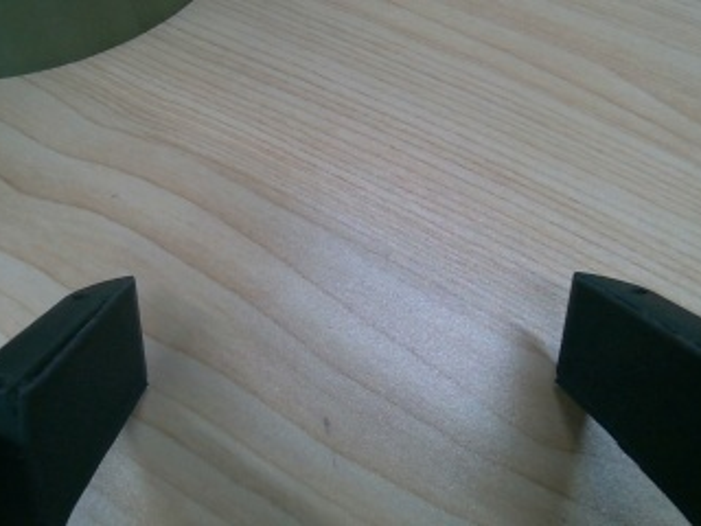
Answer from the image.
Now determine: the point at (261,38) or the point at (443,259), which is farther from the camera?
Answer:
point at (261,38)
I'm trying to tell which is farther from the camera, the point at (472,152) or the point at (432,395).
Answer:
point at (472,152)
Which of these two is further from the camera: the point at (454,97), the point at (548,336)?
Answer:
point at (454,97)
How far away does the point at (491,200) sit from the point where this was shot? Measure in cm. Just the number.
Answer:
12.3
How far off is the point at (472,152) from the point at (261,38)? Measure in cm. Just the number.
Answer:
7.4
